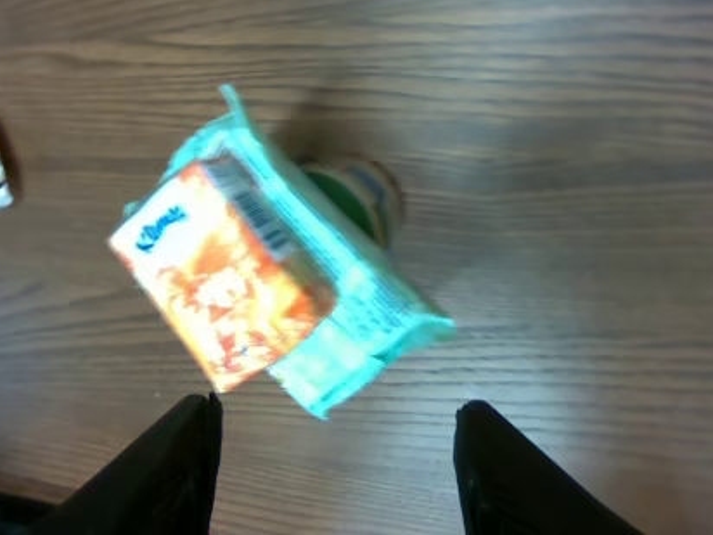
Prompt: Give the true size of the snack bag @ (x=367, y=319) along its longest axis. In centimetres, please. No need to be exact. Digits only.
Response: 11

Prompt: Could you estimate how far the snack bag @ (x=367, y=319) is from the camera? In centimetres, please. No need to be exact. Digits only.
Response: 22

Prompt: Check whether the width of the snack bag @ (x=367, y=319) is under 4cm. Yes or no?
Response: No.

